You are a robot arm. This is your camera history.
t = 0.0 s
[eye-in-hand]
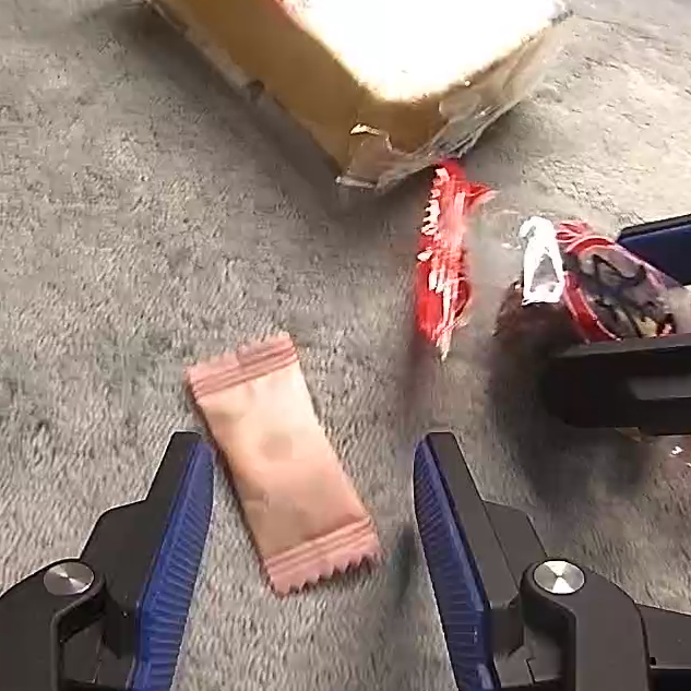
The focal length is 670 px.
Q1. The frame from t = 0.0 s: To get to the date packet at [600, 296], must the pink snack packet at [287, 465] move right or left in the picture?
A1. right

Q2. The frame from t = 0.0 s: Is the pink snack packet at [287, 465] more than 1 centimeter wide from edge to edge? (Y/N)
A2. Y

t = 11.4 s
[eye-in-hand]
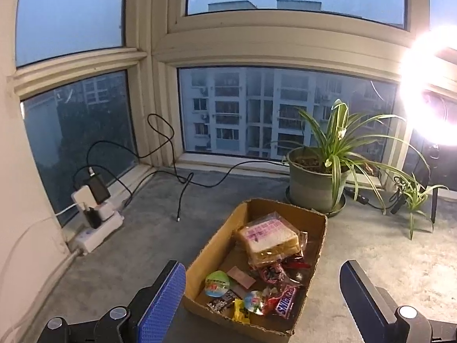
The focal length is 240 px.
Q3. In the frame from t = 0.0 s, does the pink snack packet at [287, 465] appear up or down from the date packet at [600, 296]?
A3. down

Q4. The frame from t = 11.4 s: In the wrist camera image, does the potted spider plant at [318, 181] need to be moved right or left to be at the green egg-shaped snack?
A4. left

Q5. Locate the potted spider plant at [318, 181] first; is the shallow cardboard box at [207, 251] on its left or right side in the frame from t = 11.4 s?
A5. left

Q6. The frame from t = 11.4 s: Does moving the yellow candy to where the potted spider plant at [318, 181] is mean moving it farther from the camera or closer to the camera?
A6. farther

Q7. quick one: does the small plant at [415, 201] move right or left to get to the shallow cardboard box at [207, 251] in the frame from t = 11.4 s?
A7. left

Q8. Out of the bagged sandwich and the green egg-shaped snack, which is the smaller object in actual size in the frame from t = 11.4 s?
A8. the green egg-shaped snack

